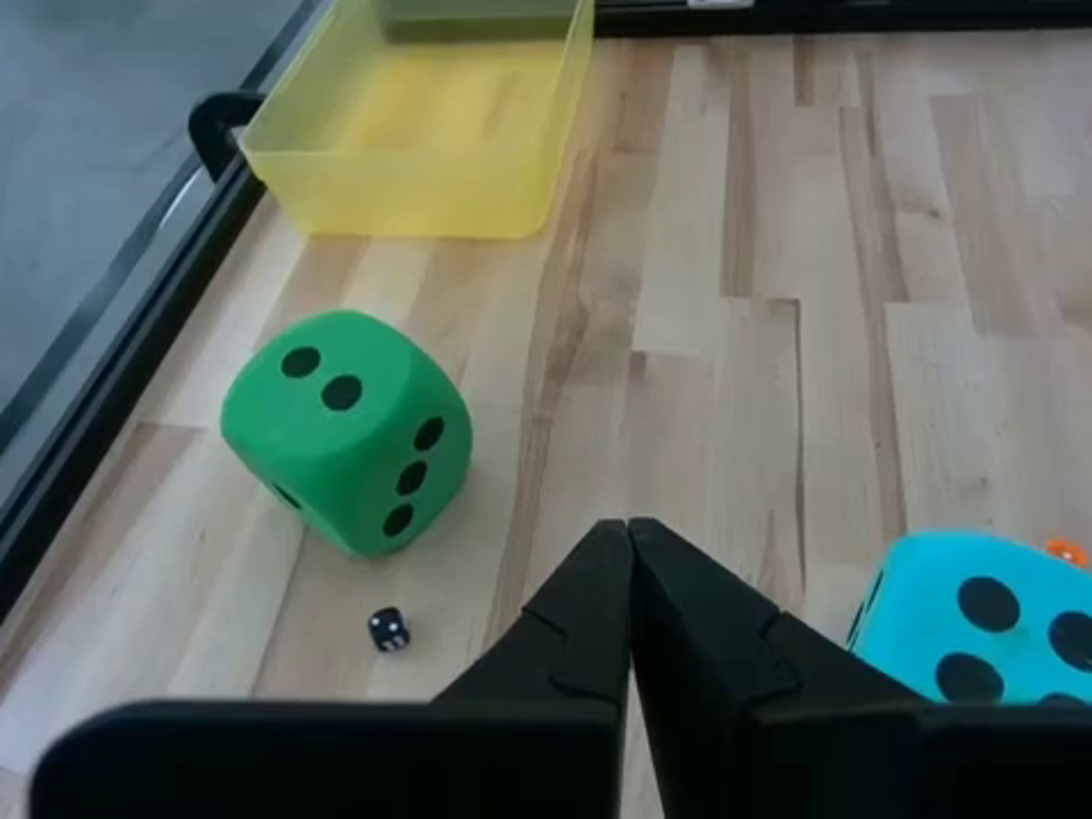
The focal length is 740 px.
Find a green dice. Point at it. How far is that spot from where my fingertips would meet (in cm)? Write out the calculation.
Where the fingertips would meet: pixel (629, 545), depth ≈ 11.0 cm
Green dice: pixel (344, 412), depth ≈ 28.9 cm
Forward = object depth - fingertip depth = 28.9 - 11.0 = 17.9 cm
Right of the fingertips ≈ -9.5 cm
Down from the fingertips ≈ -2.0 cm
Distance = sqrt(forward^2 + right^2 + down^2) = sqrt(17.9^2 + (-9.5)^2 + (-2.0)^2) = 20.4 cm
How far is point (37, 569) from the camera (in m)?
0.35
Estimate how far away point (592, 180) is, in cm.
48.1
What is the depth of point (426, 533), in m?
0.34
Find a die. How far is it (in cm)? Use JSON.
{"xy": [988, 624], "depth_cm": 21.4}
